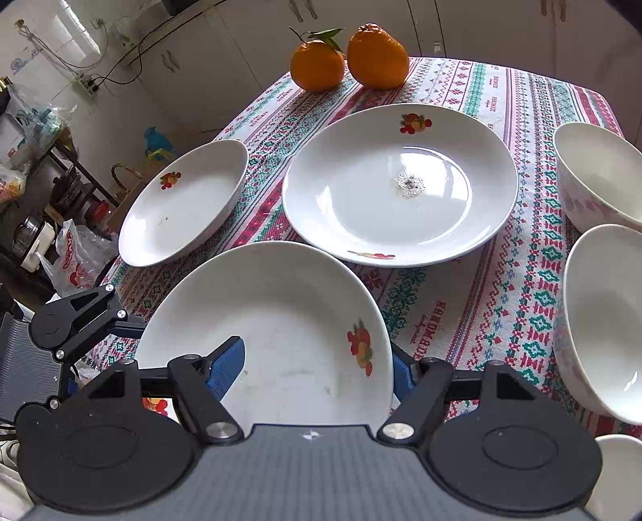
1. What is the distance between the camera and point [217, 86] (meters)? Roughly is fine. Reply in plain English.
Relative to the camera, point [217, 86] sits at a depth of 1.25 m.
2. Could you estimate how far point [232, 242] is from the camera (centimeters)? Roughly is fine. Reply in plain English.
Point [232, 242] has a depth from the camera of 27 cm.
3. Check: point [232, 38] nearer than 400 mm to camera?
no
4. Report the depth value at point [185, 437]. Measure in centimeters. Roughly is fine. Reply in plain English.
The distance from the camera to point [185, 437] is 5 cm.
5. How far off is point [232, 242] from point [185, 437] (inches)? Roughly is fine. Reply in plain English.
The vector from point [185, 437] to point [232, 242] has a length of 9 in.
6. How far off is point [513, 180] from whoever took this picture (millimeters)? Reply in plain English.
From the viewpoint of this photo, point [513, 180] is 163 mm away.
